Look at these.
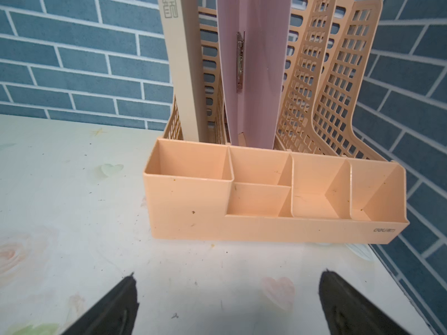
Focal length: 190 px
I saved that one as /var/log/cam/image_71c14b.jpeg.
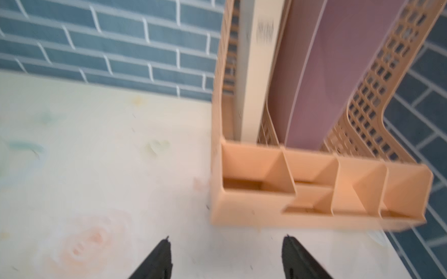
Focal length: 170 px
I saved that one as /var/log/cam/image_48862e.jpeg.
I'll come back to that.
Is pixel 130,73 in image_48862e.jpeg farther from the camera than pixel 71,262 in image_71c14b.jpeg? yes
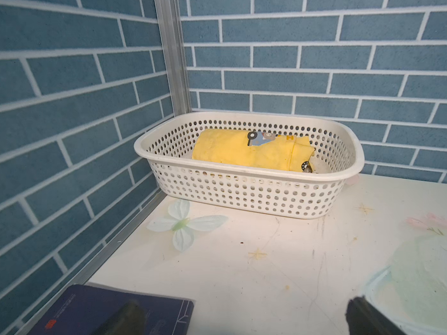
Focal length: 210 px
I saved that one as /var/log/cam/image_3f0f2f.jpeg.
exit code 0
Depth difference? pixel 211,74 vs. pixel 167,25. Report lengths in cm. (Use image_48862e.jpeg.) 6.6
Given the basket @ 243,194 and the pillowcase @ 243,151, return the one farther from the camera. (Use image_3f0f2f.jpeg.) pillowcase
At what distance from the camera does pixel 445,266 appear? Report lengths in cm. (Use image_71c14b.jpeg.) 23.7
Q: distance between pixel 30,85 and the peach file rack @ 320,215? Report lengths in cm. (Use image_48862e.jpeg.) 58.0
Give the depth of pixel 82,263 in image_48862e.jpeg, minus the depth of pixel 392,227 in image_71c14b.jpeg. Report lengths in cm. -6.5
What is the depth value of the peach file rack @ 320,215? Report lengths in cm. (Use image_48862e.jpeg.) 22.5
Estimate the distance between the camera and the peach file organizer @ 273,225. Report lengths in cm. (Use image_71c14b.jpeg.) 22.2
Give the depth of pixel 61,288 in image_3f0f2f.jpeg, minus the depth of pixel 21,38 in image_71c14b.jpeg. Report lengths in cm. -5.8
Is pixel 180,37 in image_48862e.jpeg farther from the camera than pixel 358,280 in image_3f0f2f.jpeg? yes
